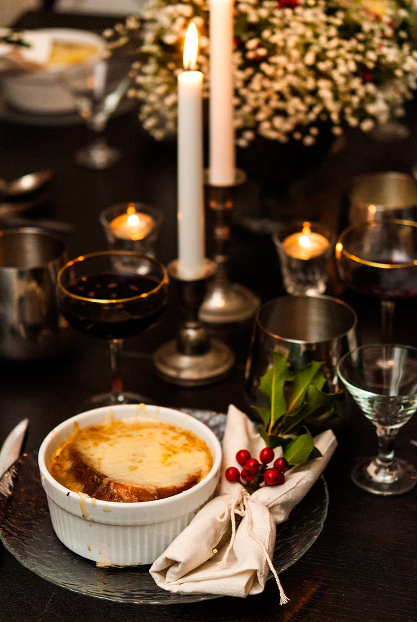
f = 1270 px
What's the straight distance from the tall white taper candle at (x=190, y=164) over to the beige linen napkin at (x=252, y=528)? ~32.3 cm
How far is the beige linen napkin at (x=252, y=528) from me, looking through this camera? ~82.8 cm
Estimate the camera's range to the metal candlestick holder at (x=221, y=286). ~118.7 cm
